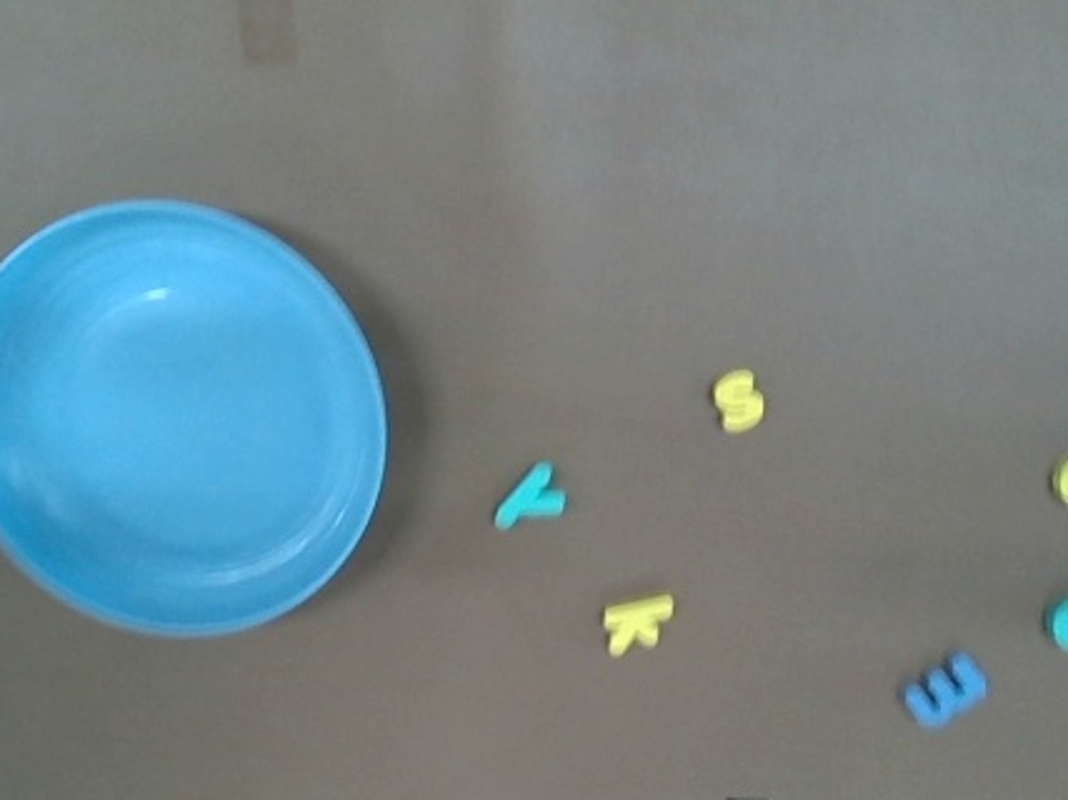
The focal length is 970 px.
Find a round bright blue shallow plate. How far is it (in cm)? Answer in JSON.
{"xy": [163, 401], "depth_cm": 44.9}
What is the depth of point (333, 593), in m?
0.477
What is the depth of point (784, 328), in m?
0.438
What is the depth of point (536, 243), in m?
0.432
